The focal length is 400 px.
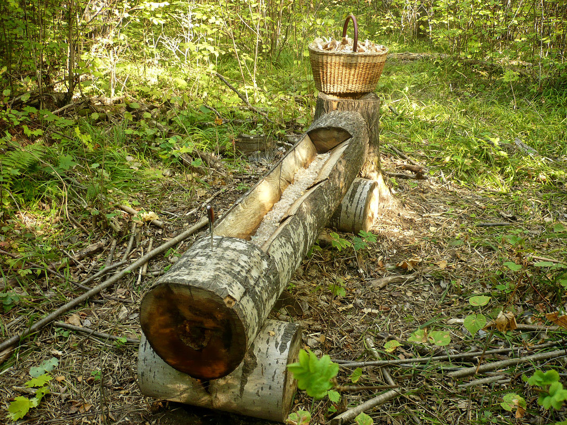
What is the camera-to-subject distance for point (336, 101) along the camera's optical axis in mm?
3420

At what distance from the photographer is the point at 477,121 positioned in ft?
16.1

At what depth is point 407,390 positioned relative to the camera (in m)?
1.95

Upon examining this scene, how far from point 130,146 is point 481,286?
3.32 meters

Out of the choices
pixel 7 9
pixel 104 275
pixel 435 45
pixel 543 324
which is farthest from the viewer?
pixel 435 45

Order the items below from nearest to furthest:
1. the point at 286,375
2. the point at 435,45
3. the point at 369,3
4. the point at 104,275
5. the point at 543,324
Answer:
the point at 286,375 < the point at 543,324 < the point at 104,275 < the point at 435,45 < the point at 369,3

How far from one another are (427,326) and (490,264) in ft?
2.71

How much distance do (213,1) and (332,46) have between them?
3.44 metres

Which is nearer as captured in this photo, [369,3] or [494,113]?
[494,113]

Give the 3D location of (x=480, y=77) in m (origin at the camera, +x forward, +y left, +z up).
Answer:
(6.03, -2.98, 2.04)

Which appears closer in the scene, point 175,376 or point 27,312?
point 175,376

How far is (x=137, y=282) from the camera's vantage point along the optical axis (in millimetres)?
2719

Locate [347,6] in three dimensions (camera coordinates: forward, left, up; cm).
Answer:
(934, -150, 482)

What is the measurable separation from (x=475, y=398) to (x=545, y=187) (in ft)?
8.89

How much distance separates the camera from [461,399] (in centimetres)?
193

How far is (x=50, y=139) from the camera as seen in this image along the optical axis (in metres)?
3.95

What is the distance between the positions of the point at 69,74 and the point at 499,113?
511 centimetres

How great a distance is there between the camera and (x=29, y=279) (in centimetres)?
268

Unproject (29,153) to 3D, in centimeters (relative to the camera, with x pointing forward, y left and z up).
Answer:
(329, 209, 49)

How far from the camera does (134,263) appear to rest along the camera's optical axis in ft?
9.14

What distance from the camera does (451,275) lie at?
2824 millimetres

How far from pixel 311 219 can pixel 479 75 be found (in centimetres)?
515

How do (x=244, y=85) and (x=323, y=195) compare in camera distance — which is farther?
(x=244, y=85)
